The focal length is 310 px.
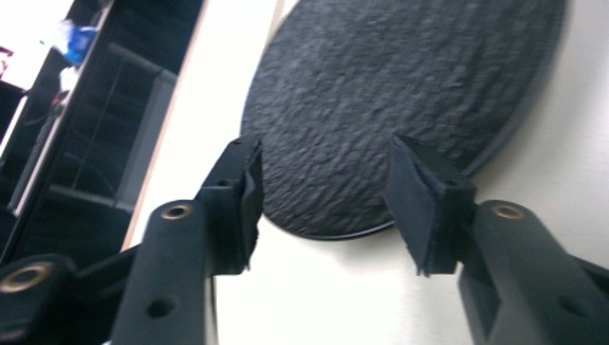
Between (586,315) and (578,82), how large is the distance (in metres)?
0.118

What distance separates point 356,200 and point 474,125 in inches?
2.55

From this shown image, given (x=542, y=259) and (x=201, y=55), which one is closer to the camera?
(x=542, y=259)

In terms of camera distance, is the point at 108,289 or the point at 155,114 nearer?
the point at 108,289

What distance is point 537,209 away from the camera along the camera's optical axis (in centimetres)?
12.1

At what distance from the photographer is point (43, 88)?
1390 millimetres

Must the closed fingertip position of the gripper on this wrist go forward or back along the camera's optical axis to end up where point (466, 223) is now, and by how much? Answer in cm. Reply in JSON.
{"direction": "back", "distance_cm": 2.9}

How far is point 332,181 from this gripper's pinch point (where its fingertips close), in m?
0.074

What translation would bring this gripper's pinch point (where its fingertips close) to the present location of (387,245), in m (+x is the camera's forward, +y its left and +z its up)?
(0.054, -0.038, -0.042)

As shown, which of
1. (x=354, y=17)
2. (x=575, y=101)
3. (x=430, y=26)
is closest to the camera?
(x=575, y=101)

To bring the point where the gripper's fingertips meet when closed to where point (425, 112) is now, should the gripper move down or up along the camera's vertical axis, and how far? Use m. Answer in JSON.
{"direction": "up", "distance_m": 0.026}

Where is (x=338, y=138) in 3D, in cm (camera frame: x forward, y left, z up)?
(19.6, -2.1, 2.1)

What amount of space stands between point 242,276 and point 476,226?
0.195 meters

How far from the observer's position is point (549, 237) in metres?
0.066

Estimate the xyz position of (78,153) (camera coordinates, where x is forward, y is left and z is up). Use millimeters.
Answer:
(1516, 1110, 97)

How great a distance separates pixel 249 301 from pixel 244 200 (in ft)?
0.529

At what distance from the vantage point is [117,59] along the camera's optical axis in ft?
5.372

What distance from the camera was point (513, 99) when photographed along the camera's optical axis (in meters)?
0.129

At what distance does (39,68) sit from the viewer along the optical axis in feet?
4.532

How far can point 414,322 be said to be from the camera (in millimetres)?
139

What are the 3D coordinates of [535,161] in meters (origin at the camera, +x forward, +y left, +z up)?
(0.127, -0.095, 0.005)

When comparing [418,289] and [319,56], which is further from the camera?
[319,56]

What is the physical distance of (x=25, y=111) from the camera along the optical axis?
1.355 metres

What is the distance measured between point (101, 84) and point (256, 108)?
1725 millimetres

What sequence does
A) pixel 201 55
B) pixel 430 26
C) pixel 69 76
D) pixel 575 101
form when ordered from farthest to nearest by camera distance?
pixel 69 76 → pixel 201 55 → pixel 430 26 → pixel 575 101

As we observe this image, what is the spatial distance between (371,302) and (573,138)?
112 millimetres

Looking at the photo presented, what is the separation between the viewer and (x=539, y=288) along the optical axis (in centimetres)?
5.4
